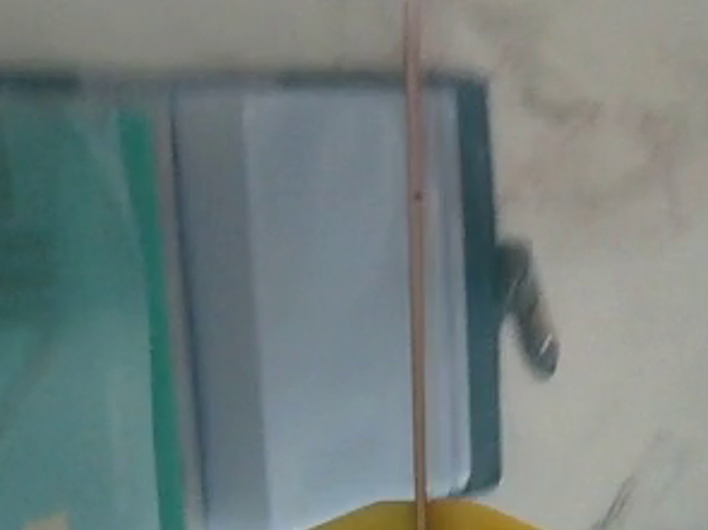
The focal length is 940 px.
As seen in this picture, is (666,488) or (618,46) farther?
(666,488)

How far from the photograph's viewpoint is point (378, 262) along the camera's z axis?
0.673ft

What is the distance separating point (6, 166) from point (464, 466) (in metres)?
0.128

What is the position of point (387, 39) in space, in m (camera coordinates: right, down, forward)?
(0.008, -0.052, 0.215)

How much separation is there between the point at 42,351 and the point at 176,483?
3.9 cm

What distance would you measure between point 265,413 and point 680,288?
0.506 ft

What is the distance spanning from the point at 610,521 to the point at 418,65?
0.485ft

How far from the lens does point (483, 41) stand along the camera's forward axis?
0.232 meters

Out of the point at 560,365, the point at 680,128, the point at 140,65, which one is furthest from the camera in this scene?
the point at 680,128

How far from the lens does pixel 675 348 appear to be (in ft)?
0.936

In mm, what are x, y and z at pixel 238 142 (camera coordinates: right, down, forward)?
(-22, -23, 181)

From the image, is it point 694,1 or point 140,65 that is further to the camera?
point 694,1

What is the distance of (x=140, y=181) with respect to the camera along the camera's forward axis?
17.2cm

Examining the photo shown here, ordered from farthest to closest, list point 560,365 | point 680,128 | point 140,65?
point 680,128
point 560,365
point 140,65

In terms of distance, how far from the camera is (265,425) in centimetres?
18.8

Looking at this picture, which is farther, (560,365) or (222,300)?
(560,365)

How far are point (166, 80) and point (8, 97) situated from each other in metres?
0.037

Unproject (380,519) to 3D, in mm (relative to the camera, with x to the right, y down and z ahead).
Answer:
(2, 23, 85)

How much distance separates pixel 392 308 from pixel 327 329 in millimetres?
19

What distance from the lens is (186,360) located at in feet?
0.600

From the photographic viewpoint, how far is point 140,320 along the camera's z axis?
17.2cm

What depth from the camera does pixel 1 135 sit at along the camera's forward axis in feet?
0.506

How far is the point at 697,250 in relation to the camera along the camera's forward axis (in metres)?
0.288
